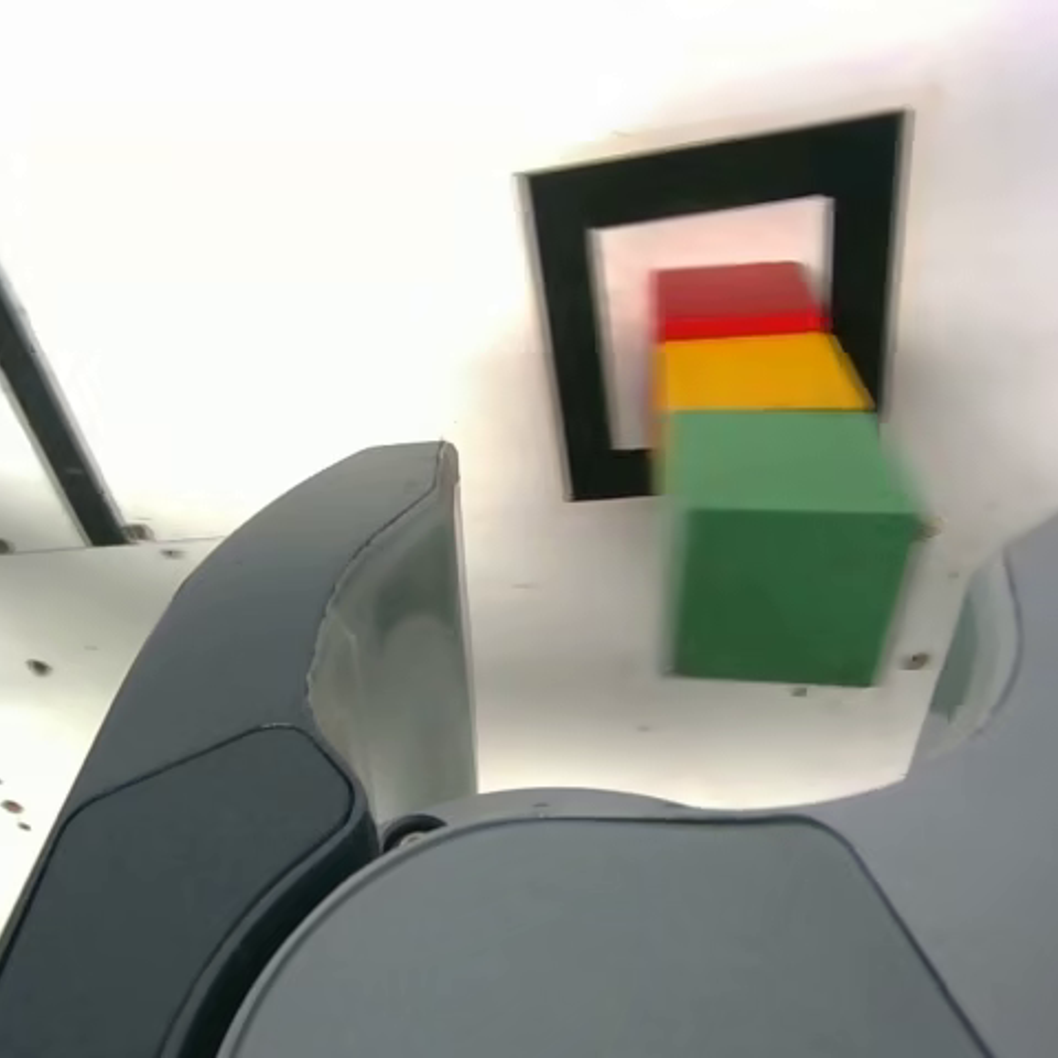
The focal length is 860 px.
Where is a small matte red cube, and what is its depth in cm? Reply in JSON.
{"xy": [726, 298], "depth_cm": 21.8}
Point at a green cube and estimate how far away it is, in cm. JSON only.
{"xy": [794, 516], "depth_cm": 14.5}
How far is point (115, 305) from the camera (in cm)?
27.7
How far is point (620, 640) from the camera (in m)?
0.32
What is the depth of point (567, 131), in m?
0.23
